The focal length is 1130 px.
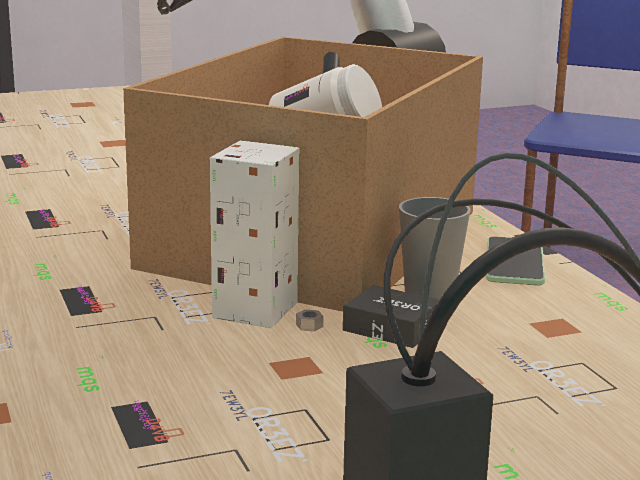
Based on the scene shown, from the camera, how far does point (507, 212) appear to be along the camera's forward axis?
161.37 inches

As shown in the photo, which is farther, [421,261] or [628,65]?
[628,65]

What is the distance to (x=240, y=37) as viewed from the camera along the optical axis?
16.461 ft

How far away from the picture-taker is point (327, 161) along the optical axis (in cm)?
120.3

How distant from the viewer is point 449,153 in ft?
4.74

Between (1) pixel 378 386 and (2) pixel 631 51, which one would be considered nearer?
(1) pixel 378 386

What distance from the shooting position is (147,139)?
1.29 metres

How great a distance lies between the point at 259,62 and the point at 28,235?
39.1 centimetres

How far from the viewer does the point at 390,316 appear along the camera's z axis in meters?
0.77

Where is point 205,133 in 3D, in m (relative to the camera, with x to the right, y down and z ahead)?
(-0.127, -0.118, 1.258)

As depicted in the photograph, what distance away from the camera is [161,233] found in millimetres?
1325

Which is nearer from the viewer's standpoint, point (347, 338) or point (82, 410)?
point (82, 410)

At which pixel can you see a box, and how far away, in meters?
(373,315), 1.178 meters

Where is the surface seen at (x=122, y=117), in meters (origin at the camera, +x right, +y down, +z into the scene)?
(-0.360, -0.223, 2.069)

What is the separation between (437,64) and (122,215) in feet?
1.56

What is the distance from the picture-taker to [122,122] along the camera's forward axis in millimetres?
2035

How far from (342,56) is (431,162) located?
0.28 meters

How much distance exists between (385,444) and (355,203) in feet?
1.65
